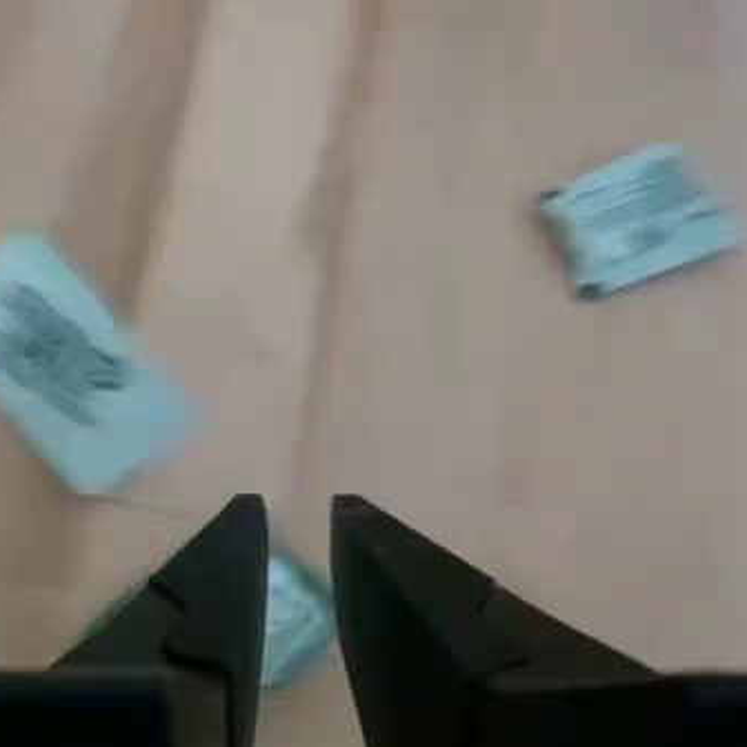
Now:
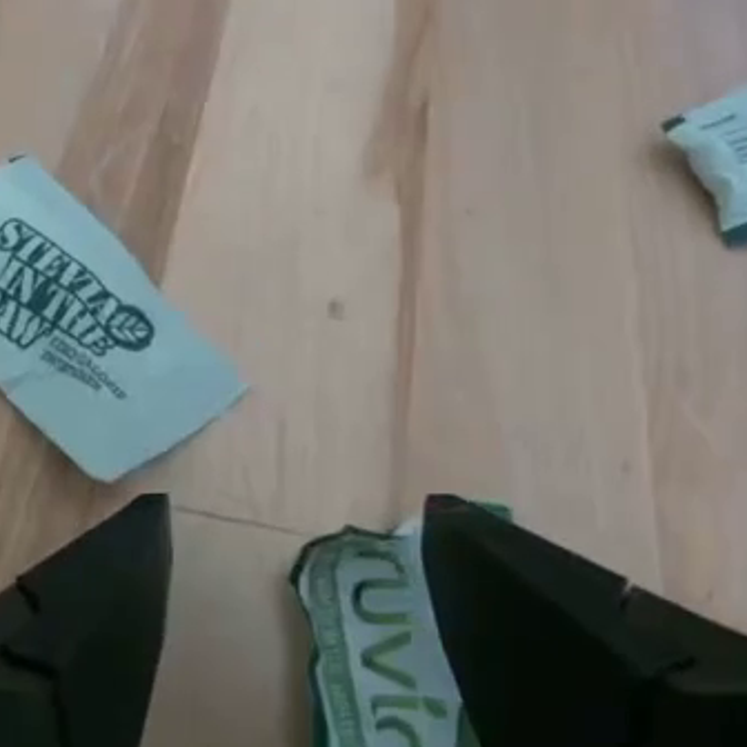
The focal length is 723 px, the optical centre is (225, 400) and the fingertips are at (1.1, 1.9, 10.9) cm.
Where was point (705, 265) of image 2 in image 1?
[560, 314]
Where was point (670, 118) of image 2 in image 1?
[548, 190]
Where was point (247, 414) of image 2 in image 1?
[192, 441]
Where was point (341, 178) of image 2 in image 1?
[277, 247]
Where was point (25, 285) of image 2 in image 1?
[27, 338]
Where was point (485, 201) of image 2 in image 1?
[391, 262]
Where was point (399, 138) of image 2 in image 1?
[327, 209]
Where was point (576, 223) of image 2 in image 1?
[462, 279]
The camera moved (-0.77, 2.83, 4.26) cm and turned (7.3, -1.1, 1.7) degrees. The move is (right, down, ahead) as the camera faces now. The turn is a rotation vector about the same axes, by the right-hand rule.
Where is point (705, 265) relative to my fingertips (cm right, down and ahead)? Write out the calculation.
Same point in image 1: (560, 314)
Lens distortion: small
With the camera's turn undone = (560, 314) rotated by (-7.3, 1.1, -1.7) degrees = (573, 396)
Shift in x = 573 - 705 = -132 px
Pixels from centre = 573 - 225 = 348 px
Depth = (focal length * move right - pixels from centre * move ahead) / shift = (723 * (-0.77) - 348 * 4.26) / (-132) = (-556.71 - 1482.48) / (-132) = -2039.19 / (-132) = 15.4 cm
Right of the camera = (x - centre x) * depth / focal length = (705 - 225) * 15.4 / 723 = 10.2 cm
Down from the camera = (y - centre y) * depth / focal length = (265 - 400) * 15.4 / 723 = -2.9 cm
From the fingertips = (right, down, depth) - fingertips = (10.2, -2.9, 15.4) - (1.1, 1.9, 10.9) = (9.1, -4.8, 4.5) cm
Would closing now pinch that exact spot? no
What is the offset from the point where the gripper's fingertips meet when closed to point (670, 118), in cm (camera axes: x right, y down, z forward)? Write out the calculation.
Same point in image 1: (548, 190)
Lens distortion: small
With the camera's turn undone = (548, 190) rotated by (-7.3, 1.1, -1.7) degrees = (550, 276)
Shift in y = 276 - 118 = 158 px
Pixels from centre = 276 - 400 = -124 px
Depth = (focal length * move down - pixels from centre * move ahead) / shift = (723 * 2.83 - (-124) * 4.26) / 158 = (2046.09 - (-528.24)) / 158 = 2574.33 / 158 = 16.3 cm
Right of the camera ~ 10.2 cm
Down from the camera ~ -6.4 cm
From the fingertips = (right, down, depth) - fingertips = (10.2, -6.4, 16.3) - (1.1, 1.9, 10.9) = (9.1, -8.3, 5.4) cm
Would closing now pinch that exact spot? no
